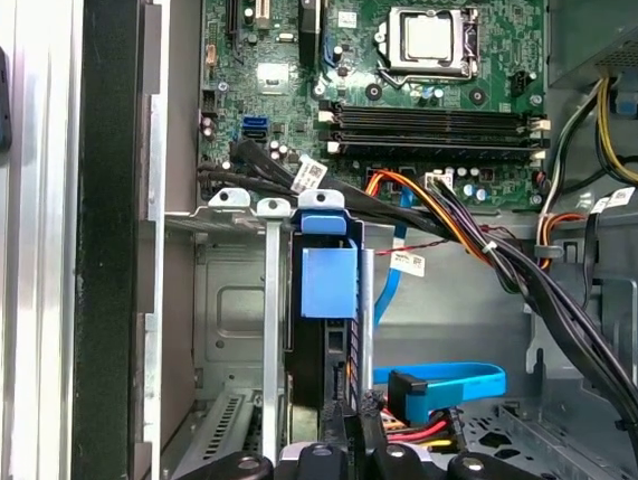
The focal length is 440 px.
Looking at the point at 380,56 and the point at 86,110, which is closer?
the point at 86,110

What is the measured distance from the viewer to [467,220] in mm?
260

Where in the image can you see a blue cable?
(440, 380)

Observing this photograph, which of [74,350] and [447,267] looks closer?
[74,350]

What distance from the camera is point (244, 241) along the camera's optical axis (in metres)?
0.317

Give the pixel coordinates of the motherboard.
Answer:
(415,95)

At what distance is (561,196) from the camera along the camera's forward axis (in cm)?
32.2

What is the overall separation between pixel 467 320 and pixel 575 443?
0.333 ft

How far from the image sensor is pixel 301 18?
0.803ft

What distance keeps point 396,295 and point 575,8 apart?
233mm

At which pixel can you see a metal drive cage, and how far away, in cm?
(230,309), 31.6 cm

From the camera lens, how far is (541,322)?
0.266 metres

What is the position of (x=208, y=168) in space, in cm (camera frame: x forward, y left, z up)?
(27.4, 6.8, 4.4)

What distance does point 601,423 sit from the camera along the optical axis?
254mm

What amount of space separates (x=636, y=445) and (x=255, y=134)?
26.8 cm

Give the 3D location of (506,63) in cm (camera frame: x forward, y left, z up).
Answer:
(31.7, -13.5, 12.7)

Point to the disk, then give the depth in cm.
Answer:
[324, 351], 17.1 cm

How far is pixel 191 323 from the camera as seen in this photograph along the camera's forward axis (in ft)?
1.003

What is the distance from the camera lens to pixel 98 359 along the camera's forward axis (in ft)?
0.475

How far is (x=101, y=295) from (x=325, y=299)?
0.253 ft
